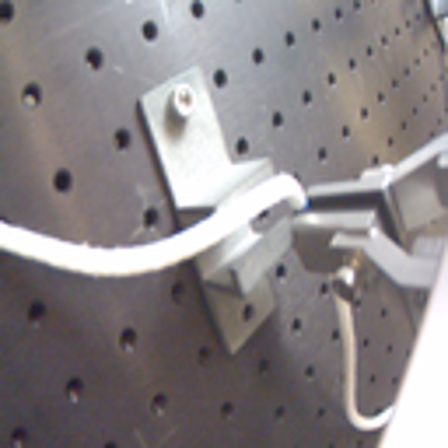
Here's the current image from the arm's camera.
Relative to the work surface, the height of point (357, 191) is 2.2 inches.
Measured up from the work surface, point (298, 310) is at 0.0 inches.
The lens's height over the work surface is 5.0 inches.
